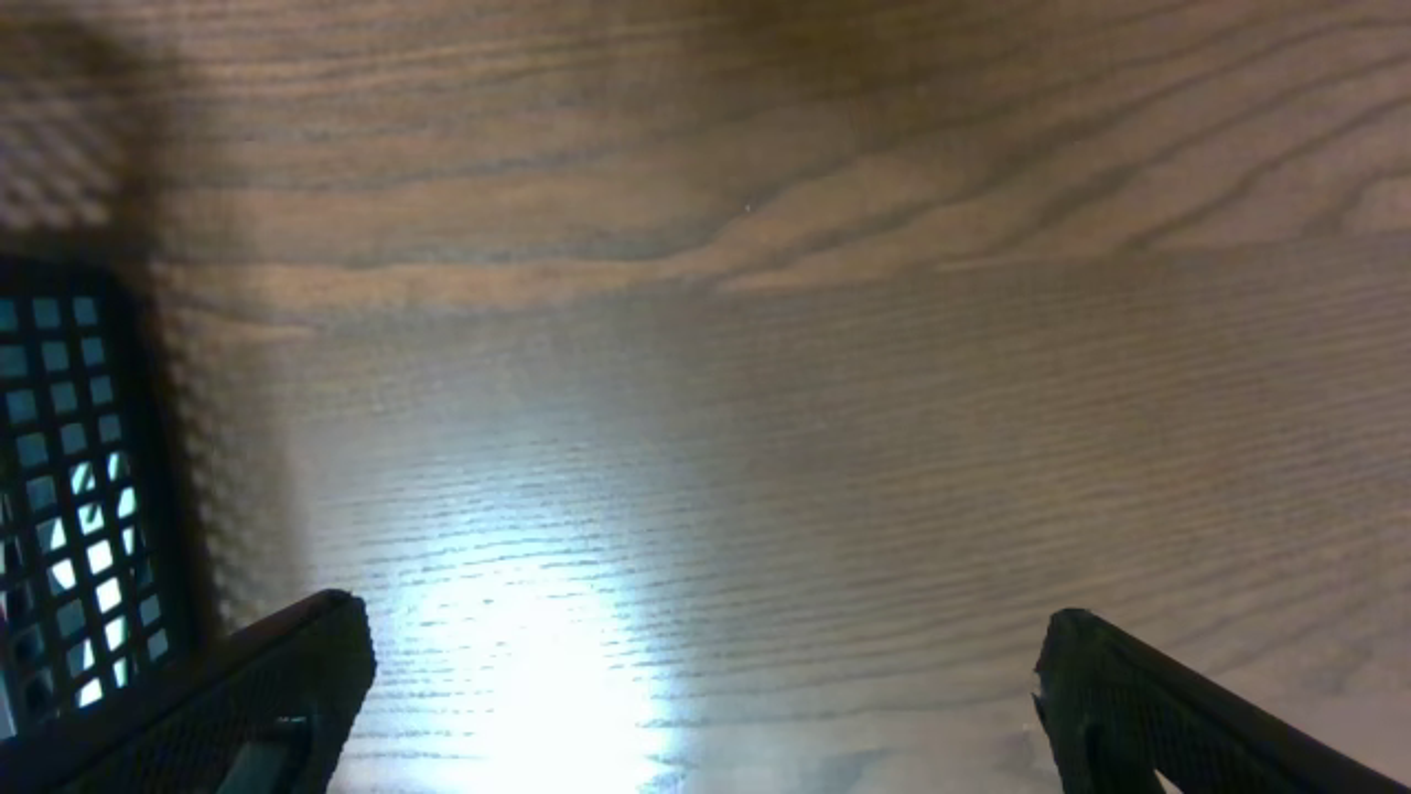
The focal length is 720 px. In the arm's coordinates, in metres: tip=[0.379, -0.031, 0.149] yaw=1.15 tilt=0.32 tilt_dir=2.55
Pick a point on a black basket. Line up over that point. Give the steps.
Black basket: pixel (95, 581)
Going straight down, the gripper lands at: (675, 442)
Gap right in the picture ≈ -0.176 m
Gap up in the picture ≈ -0.037 m
Picture right, in the arm's axes = (cos(yaw), sin(yaw)) = (cos(1.15), sin(1.15)) = (0.408, 0.913)
Picture up, in the arm's axes = (-sin(yaw), cos(yaw)) = (-0.913, 0.408)
Move = gap right × picture right + gap up × picture up = -0.176 × (0.408, 0.913) + (-0.037) × (-0.913, 0.408) = (-0.038, -0.176) m
Target = tip + move = (0.379, -0.031) + (-0.038, -0.176) = (0.341, -0.207) m
Distance to move = √((-0.038)² + (-0.176)²) = 0.180 m
Lined up before the move (within 0.02 m)? 0.180 ≥ 0.02, so no
